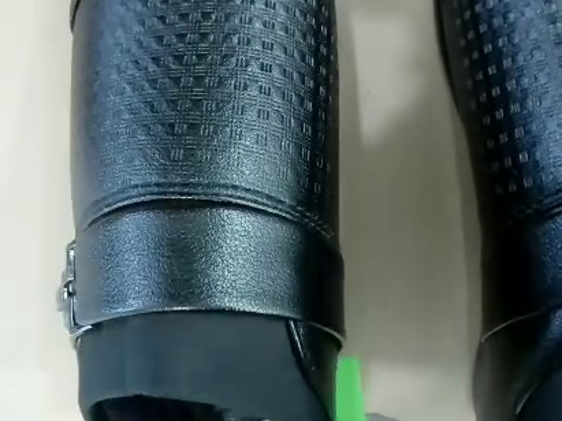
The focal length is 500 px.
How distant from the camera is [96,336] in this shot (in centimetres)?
10.0

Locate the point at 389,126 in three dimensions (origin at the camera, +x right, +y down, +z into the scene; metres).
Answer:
(0.037, -0.029, 0.167)

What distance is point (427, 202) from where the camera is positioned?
6.83 inches

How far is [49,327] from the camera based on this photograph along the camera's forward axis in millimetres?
211

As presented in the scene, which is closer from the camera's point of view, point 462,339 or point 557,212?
point 557,212

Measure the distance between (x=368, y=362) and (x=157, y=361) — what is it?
126 millimetres

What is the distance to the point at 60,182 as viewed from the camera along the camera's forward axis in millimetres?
188

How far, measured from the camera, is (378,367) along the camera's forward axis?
0.647 feet

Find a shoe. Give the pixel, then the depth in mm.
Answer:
[205,115], 109 mm

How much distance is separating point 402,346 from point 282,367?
115mm

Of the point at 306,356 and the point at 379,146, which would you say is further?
the point at 379,146

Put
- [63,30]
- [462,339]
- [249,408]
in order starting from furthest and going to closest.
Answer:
[462,339]
[63,30]
[249,408]

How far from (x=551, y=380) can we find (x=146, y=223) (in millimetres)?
94

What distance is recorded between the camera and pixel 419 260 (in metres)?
0.18

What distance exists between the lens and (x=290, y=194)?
0.10 meters

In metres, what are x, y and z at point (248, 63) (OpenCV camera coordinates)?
(-0.008, -0.034, 0.112)

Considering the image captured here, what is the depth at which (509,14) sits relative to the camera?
111mm

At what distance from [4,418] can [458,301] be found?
0.25 metres
